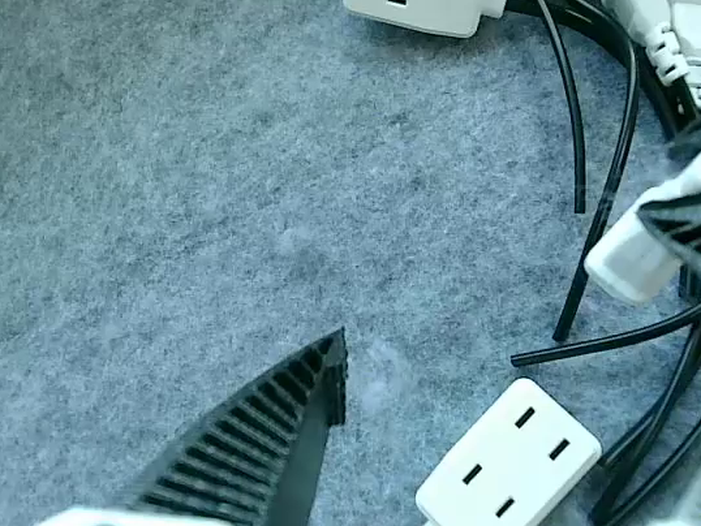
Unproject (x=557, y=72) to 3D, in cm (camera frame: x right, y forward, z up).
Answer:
(7.1, 20.0, 6.5)

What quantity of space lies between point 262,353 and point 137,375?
49mm

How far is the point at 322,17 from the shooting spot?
0.768 ft

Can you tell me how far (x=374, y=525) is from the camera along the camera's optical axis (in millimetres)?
182

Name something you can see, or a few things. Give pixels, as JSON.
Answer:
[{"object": "plug", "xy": [627, 259]}]

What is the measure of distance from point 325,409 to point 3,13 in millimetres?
281

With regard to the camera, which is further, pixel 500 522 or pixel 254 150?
pixel 254 150

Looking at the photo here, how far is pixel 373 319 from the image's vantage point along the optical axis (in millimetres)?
198

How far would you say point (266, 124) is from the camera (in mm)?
229

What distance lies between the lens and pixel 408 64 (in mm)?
217

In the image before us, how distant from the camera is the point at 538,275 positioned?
18.5 centimetres

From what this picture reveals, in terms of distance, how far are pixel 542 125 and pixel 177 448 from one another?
6.22 inches

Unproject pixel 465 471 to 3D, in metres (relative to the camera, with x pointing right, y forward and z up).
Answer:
(0.032, 0.162, -0.058)

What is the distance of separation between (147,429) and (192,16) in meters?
0.169

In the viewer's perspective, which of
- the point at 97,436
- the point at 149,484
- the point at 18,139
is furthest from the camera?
the point at 18,139

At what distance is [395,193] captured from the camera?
0.207m

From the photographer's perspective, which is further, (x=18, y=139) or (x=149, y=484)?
(x=18, y=139)

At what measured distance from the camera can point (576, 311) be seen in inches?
7.06
